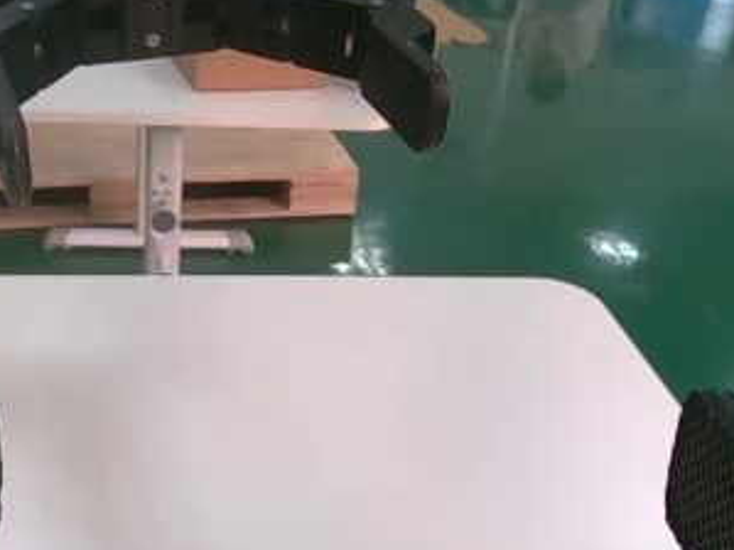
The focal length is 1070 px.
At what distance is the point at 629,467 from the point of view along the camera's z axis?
701 millimetres

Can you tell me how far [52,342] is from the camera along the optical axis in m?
0.802

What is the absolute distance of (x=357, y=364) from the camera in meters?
0.790

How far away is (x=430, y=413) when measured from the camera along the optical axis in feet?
2.434

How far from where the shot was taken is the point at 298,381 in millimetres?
771

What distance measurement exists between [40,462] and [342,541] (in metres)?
0.208

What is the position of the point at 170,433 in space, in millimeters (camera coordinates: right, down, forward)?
(-134, 108, 713)

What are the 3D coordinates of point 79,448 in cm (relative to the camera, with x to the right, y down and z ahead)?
(-19.2, 11.5, 69.5)

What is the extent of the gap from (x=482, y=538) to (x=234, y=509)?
15.2cm

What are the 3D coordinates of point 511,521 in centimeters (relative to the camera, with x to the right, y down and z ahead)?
(8.7, 15.1, 65.1)

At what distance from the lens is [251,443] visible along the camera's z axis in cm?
70.6

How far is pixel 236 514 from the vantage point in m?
0.646

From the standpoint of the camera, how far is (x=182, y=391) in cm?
75.5

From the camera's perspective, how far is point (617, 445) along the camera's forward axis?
0.721 metres
